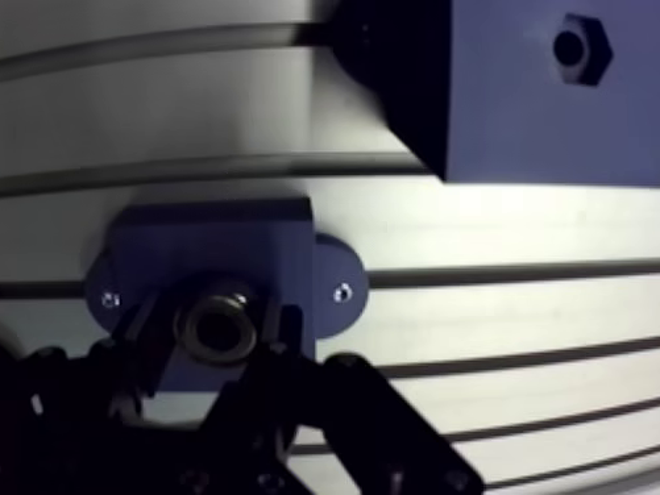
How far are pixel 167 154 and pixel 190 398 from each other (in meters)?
0.119

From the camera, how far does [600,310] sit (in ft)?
0.757

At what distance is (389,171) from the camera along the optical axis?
7.79 inches

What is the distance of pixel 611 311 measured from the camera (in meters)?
0.232

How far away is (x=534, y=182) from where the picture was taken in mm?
125

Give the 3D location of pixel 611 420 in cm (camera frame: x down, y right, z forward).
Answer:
(10.7, 17.8, 26.8)

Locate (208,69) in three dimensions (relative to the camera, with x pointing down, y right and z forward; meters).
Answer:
(-0.065, -0.044, 0.173)

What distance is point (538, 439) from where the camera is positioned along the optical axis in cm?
26.5

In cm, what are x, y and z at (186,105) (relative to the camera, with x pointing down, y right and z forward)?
(-5.3, -5.3, 17.7)

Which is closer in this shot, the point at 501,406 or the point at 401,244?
the point at 401,244

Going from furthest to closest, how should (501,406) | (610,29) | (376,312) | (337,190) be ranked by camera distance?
(501,406)
(376,312)
(337,190)
(610,29)

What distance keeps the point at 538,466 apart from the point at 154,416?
0.229m

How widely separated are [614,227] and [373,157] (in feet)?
0.398

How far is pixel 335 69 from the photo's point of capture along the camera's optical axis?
0.580 feet

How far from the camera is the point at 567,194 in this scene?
0.669 ft

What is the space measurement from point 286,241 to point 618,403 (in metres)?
0.231

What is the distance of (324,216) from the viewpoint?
0.200 metres

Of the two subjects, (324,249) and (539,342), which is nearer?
(324,249)

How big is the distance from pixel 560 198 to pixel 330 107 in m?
0.107

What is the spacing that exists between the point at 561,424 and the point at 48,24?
1.081 feet

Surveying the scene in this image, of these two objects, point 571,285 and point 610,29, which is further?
point 571,285

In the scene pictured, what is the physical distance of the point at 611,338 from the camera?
239 millimetres

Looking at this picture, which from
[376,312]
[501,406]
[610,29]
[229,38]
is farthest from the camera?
[501,406]
